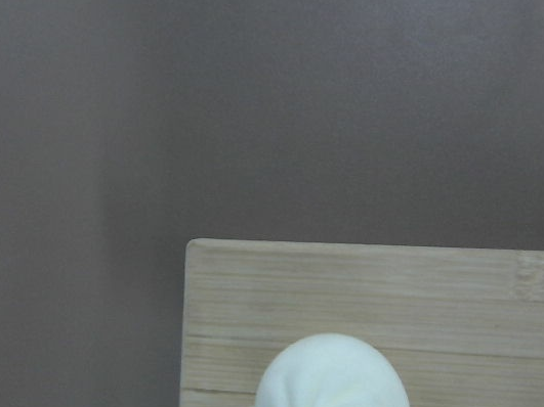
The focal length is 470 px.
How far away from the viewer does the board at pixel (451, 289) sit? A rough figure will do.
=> Roughly 19 cm from the viewpoint.
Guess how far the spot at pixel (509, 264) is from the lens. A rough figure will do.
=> About 19 cm.
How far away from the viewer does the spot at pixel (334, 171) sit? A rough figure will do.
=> The camera is 22 cm from the spot at pixel (334, 171).
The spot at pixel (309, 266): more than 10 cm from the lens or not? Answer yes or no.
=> yes
